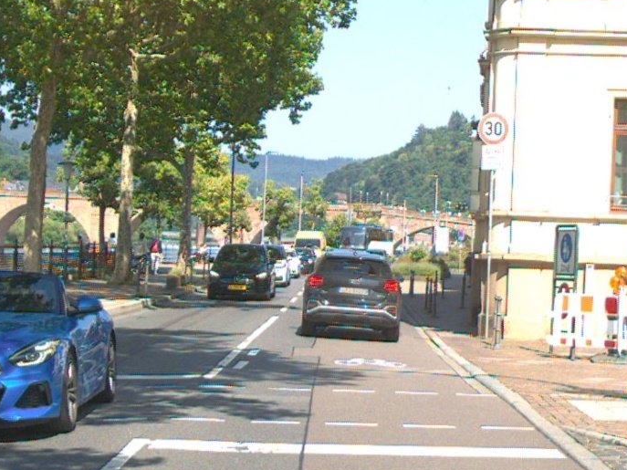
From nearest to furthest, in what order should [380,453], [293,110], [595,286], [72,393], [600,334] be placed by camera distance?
[380,453], [72,393], [600,334], [595,286], [293,110]

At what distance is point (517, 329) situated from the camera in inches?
1108

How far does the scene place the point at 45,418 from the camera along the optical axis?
12.1m

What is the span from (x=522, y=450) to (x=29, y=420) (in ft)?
12.9

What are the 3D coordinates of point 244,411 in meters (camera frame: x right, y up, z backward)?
(-0.65, -1.58, -13.89)

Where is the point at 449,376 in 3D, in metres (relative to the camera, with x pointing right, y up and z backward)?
(1.74, -1.73, -18.85)

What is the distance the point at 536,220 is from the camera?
28.2 metres

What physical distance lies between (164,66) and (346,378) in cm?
3754

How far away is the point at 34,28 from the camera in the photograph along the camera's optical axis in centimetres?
3436

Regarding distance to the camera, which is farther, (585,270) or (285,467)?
(585,270)

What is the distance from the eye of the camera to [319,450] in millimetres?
11358

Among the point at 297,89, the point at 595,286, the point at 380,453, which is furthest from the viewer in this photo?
the point at 297,89

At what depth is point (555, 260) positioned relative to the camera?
92.2ft

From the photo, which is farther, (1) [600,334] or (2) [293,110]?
(2) [293,110]

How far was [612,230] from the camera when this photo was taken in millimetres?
28025

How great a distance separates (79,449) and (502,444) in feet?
10.9

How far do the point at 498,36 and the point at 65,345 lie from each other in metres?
17.9

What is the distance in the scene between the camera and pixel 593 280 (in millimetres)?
27939

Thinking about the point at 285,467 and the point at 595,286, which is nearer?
the point at 285,467

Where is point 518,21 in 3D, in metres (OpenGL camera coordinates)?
(3.97, 3.93, -28.37)

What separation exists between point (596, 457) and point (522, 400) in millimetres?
4131

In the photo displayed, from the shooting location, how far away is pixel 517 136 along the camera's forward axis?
2832 centimetres

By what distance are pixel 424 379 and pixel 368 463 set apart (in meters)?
7.62
